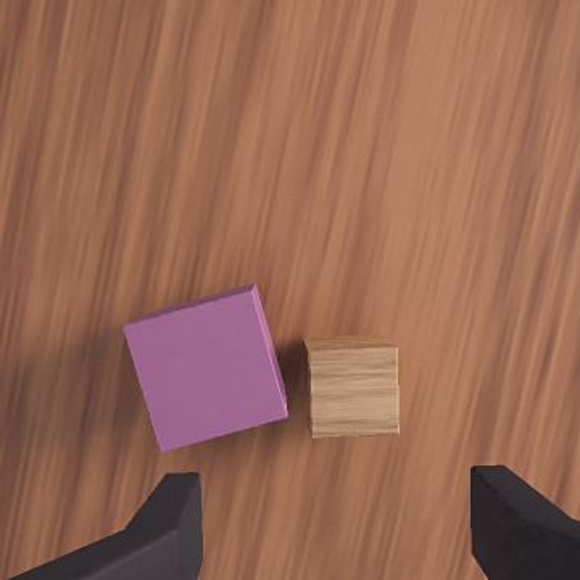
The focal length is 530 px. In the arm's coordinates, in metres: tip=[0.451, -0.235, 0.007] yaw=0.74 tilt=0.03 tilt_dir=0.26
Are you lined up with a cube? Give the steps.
Cube: pixel (350, 385)
Going straight down, the gripper lands at: (314, 429)
Offset right in the image ≈ 0.012 m
Offset up in the image ≈ 0.015 m
Image right, in the arm's axes = (cos(yaw), sin(yaw)) = (cos(0.74), sin(0.74)) = (0.738, 0.674)
Image up, in the arm's axes = (-sin(yaw), cos(yaw)) = (-0.674, 0.738)
Move = offset right · image right + offset up · image up = 0.012 · (0.738, 0.674) + 0.015 · (-0.674, 0.738) = (-0.001, 0.019) m
New position = tip + move = (0.451, -0.235) + (-0.001, 0.019) = (0.450, -0.216) m
Length of the move = √((-0.001)² + 0.019²) = 0.019 m
Lined up (within 0.02 m)? 0.019 < 0.02, so yes
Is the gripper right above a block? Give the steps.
Block: pixel (207, 368)
Going straight down, the gripper lands at: (314, 429)
Offset right in the image ≈ -0.034 m
Offset up in the image ≈ 0.025 m
Image right, in the arm's axes = (cos(yaw), sin(yaw)) = (cos(0.74), sin(0.74)) = (0.738, 0.674)
Image up, in the arm's axes = (-sin(yaw), cos(yaw)) = (-0.674, 0.738)
Move = offset right · image right + offset up · image up = -0.034 · (0.738, 0.674) + 0.025 · (-0.674, 0.738) = (-0.042, -0.004) m
New position = tip + move = (0.451, -0.235) + (-0.042, -0.004) = (0.409, -0.239) m
Length of the move = √((-0.042)² + (-0.004)²) = 0.042 m
Lined up (within 0.02 m)? 0.042 ≥ 0.02, so no
